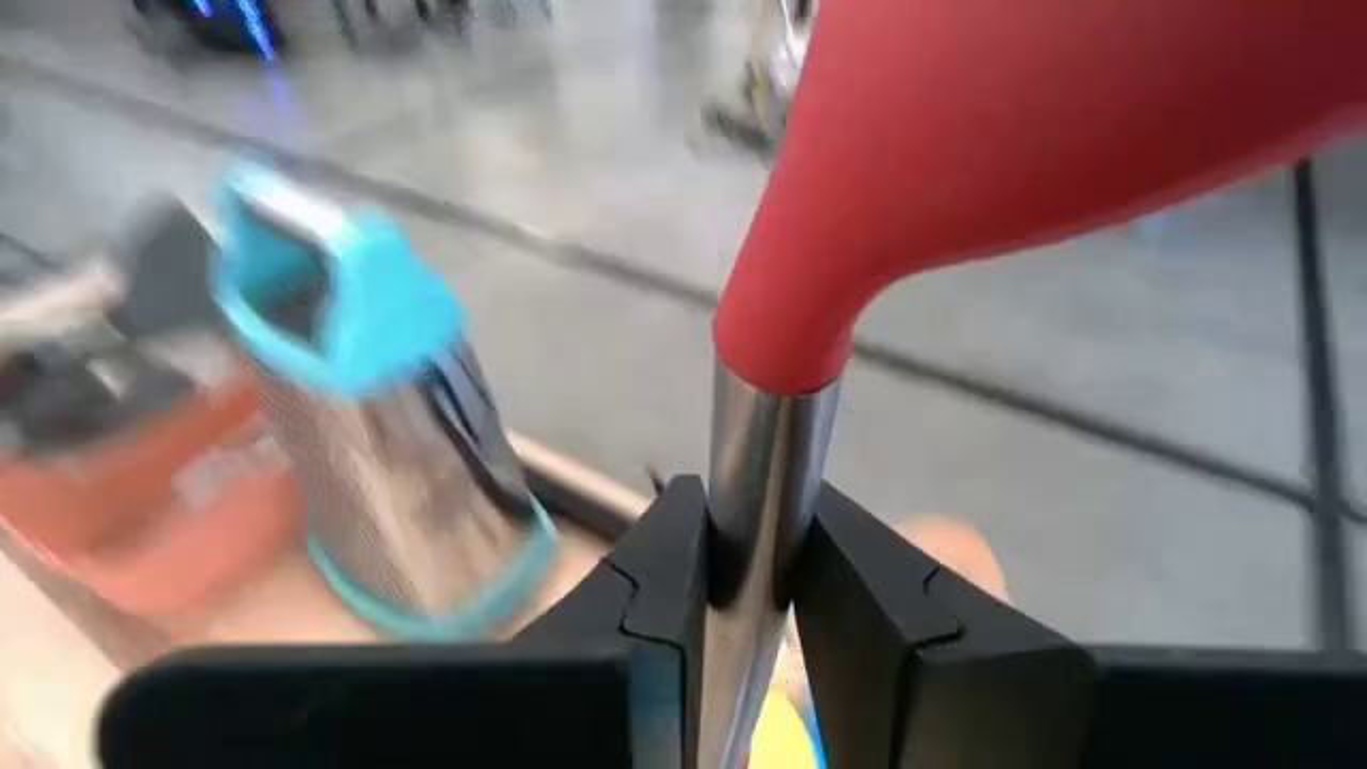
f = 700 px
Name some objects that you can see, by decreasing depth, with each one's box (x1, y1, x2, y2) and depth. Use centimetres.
1. orange plastic container: [0, 372, 303, 615]; 48.4 cm
2. metal box grater: [216, 171, 553, 639]; 36.5 cm

